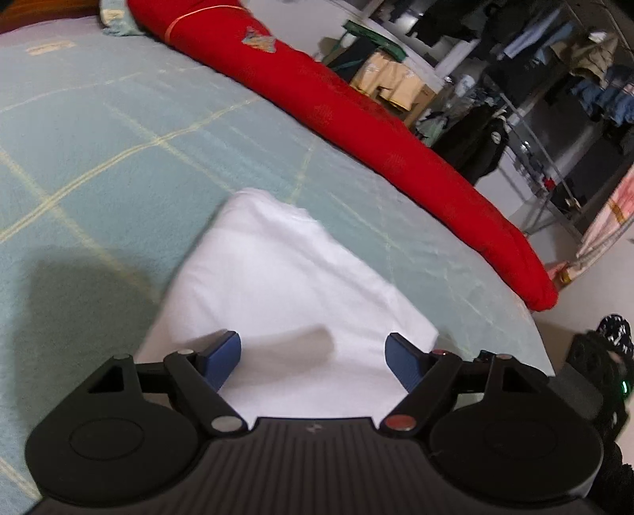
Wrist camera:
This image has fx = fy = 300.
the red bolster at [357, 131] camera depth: 59 cm
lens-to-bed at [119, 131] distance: 23 cm
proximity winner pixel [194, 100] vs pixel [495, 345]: pixel [194, 100]
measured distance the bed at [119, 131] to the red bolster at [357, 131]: 49 cm
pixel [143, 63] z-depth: 36 cm
